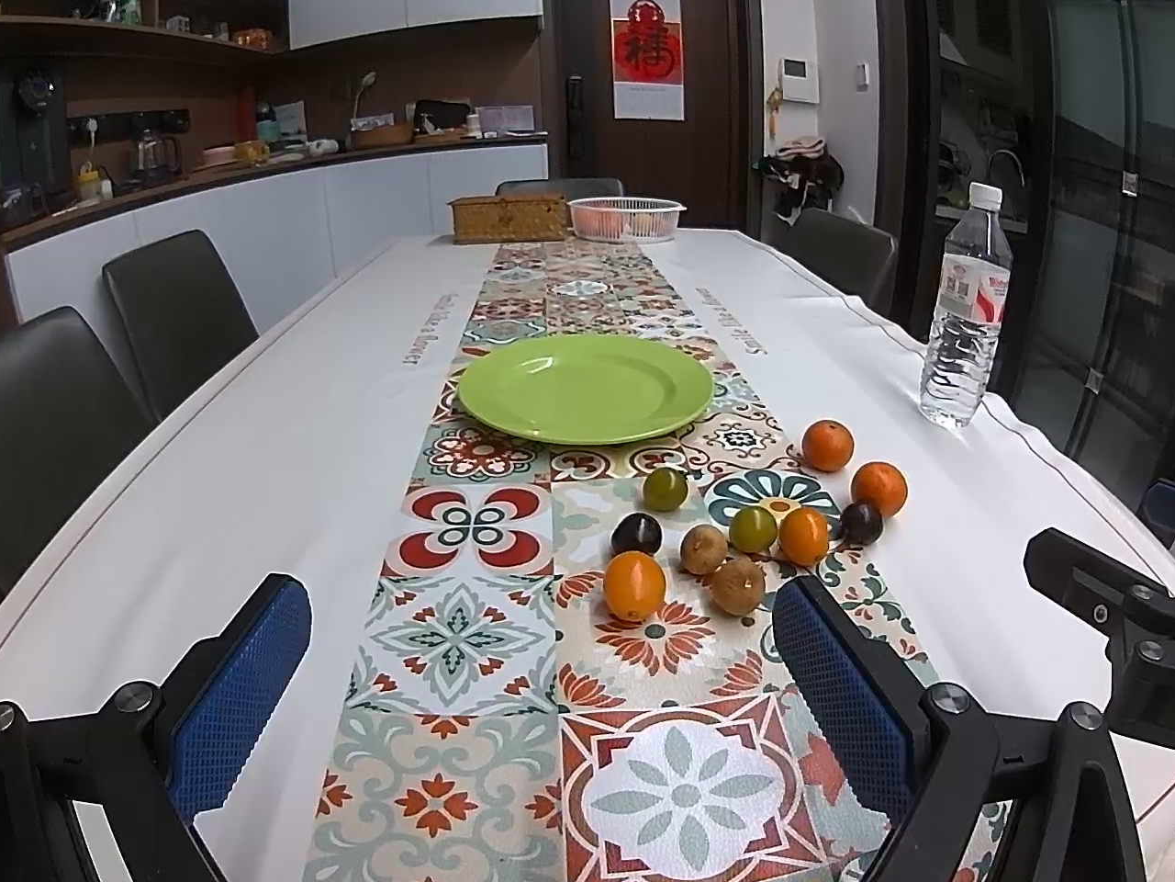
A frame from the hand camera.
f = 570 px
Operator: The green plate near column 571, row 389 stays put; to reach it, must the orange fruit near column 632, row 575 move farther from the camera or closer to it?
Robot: Farther
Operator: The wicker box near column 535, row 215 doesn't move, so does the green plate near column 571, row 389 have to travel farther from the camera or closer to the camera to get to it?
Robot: Farther
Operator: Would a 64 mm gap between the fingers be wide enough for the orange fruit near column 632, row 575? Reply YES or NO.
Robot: YES
